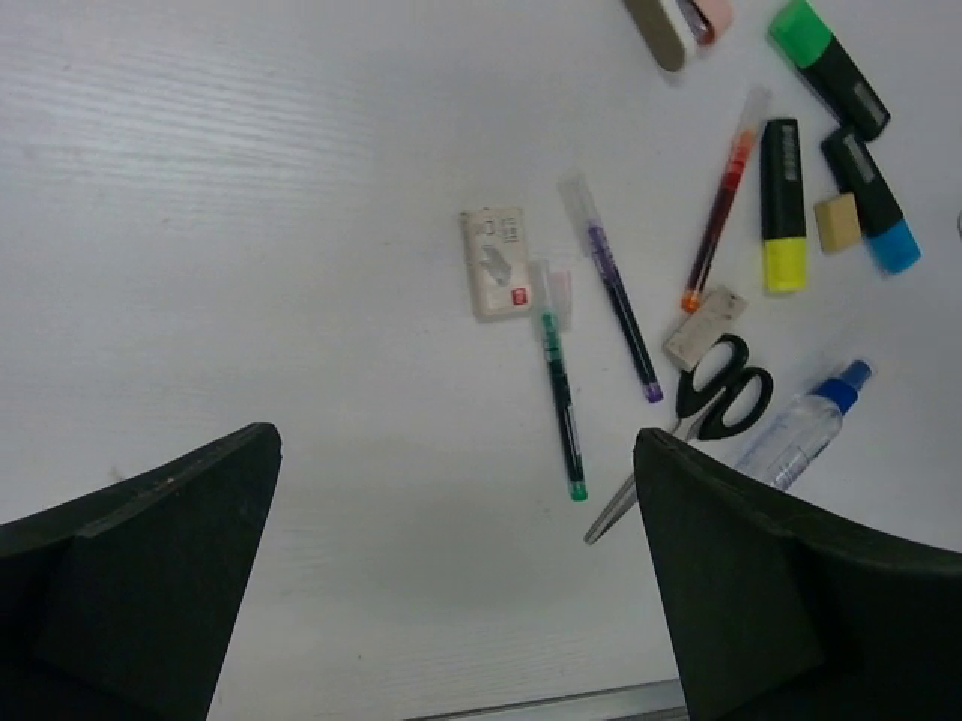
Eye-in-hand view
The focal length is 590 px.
From which side should air be blown at the glue bottle near (806,427) to move it away from the photo's middle, left or right? Answer: left
Relative to the glue bottle near (806,427), which way, left or right in the camera view, is the gripper's sideways misalignment? Answer: left
